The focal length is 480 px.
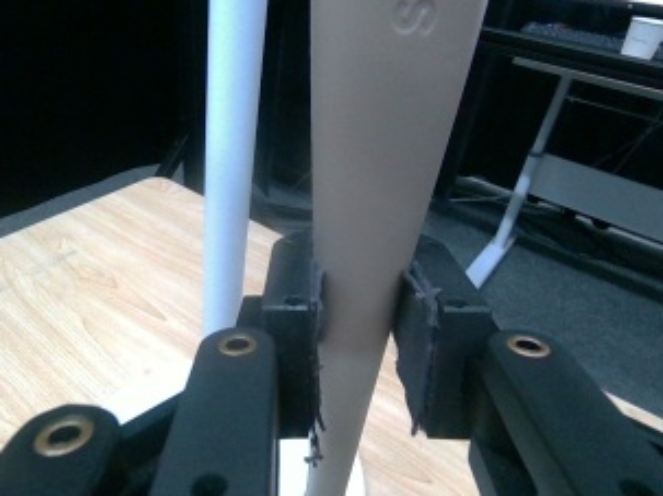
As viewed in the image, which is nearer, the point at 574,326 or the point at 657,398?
the point at 657,398

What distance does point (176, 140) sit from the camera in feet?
5.415

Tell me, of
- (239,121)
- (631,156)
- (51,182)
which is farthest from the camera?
(631,156)

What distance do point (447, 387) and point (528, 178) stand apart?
166.6 cm

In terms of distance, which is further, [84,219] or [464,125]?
[464,125]

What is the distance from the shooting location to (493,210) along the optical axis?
6.704ft

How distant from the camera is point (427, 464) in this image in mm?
367

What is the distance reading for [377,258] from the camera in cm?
8.4

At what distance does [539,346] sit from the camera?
7.2 centimetres

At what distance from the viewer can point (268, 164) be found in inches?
72.99

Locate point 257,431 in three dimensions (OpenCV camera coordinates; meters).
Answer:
(-0.009, 0.021, 0.054)

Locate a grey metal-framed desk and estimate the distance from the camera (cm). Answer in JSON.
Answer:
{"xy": [633, 195], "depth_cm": 146.8}

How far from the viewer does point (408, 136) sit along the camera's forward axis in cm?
7.1

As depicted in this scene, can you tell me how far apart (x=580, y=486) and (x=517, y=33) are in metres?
1.104

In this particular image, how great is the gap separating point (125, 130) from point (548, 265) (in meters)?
1.569

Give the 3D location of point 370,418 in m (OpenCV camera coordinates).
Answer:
(0.032, 0.141, 0.394)

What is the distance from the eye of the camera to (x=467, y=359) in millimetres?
78

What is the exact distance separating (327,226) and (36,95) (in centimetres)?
154.2

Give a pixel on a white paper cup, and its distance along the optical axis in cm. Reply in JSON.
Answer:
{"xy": [646, 36], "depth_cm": 99.2}
